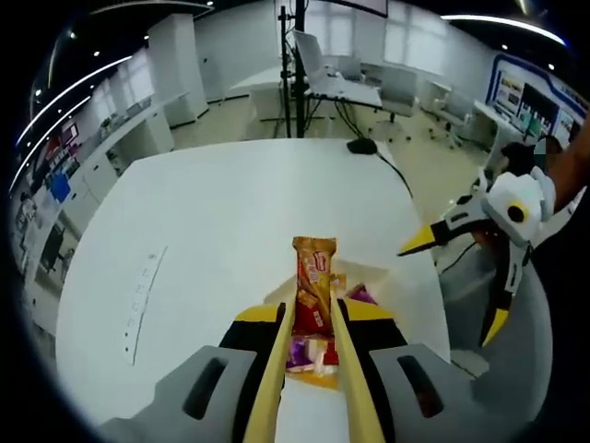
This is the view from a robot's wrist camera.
1. Estimate how far from the lens the orange snack bar at (313, 281) is. Use centimetres.
13.8 centimetres.
2. Which one is closer to the lens, the point at (348, 135) or the point at (316, 323), in this image?
The point at (316, 323).
3. What's the z-distance of the point at (169, 304) from the camera? Use centimetres.
27.3 centimetres.
4. how far behind the point at (334, 283), depth-wise, is the point at (168, 92)? Use centimetres.
211.4 centimetres.
